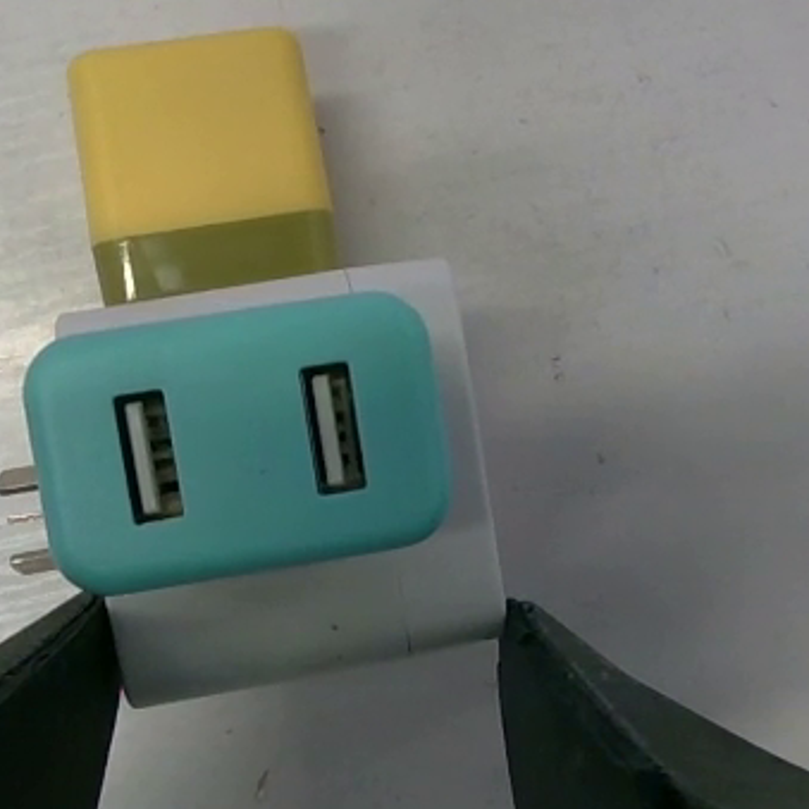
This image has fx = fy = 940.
- Pushing the teal USB charger rightward: does that bring it nearer the image centre?
- Yes.
- If objects were handed over in order from the top of the image to the bottom, which of the white adapter block at (201, 640) or the teal USB charger would be handed over last?
- The white adapter block.
